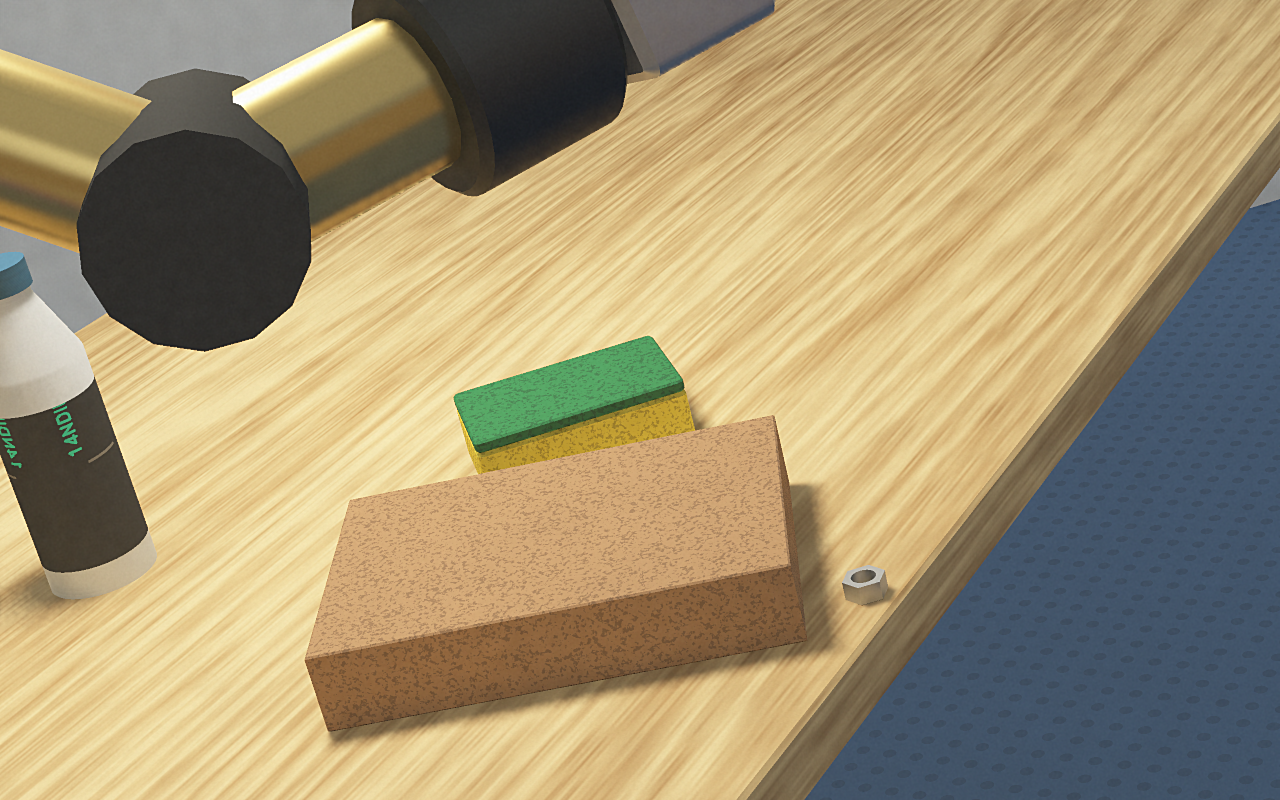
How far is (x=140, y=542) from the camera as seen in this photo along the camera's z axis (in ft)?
3.61

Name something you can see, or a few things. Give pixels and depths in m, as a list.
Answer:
- nut (865, 585): 0.918 m
- sponge (575, 407): 1.083 m

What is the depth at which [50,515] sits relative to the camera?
1075mm

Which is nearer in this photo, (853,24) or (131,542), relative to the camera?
(131,542)

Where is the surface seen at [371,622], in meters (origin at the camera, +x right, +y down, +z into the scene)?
(-0.110, 0.091, 0.925)

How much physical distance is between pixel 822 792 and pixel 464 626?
5.228 feet

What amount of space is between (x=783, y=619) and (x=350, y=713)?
0.18m

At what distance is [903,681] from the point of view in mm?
2603

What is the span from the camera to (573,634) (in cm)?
90.5

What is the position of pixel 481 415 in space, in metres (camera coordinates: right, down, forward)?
(-0.077, 0.008, 1.099)

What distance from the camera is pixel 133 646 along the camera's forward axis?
1.03 m

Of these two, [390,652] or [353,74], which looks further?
[390,652]

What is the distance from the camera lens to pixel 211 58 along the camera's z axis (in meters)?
3.18

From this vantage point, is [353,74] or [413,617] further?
[413,617]

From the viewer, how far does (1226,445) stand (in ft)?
9.65

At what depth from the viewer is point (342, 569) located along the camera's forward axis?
97.6cm

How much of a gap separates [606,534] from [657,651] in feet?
0.21

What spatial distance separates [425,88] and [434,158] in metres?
0.02
